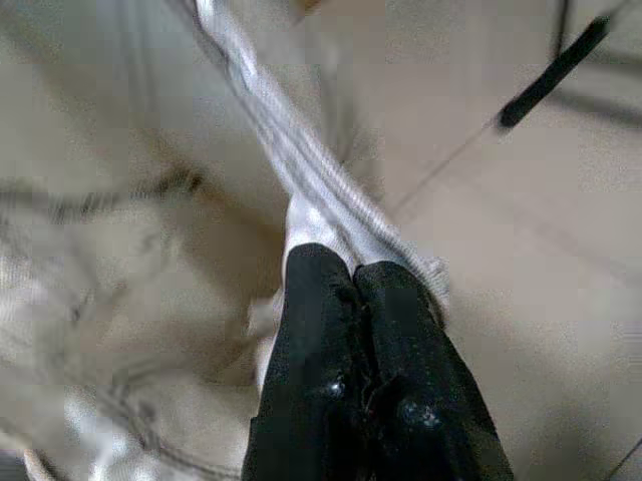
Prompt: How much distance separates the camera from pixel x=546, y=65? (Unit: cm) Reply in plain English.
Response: It's 94.0 cm away.

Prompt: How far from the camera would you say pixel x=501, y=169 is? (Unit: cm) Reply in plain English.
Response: Somewhere near 84.0 cm.

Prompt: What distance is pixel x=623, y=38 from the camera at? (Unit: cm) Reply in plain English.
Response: Depth: 91.8 cm.

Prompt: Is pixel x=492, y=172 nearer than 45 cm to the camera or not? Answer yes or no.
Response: No

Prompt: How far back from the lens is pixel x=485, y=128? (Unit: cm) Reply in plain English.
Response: Close to 89.6 cm.

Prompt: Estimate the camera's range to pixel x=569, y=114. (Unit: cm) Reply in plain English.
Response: Estimated at 85.2 cm.

